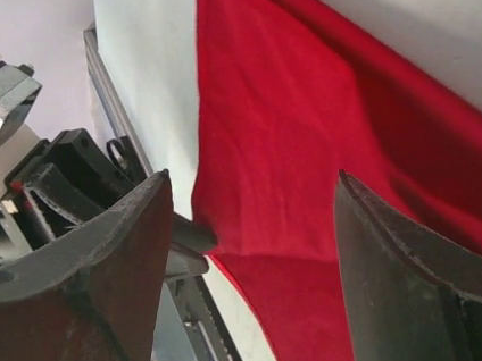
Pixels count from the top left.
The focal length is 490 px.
<question>Tell me which way, left or right, the TCP should go for the red cloth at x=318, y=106.</question>
<answer>right</answer>
<question>Compute the distance along the gripper's forward axis from the finger tips to the red cloth.</question>
<answer>52 mm</answer>
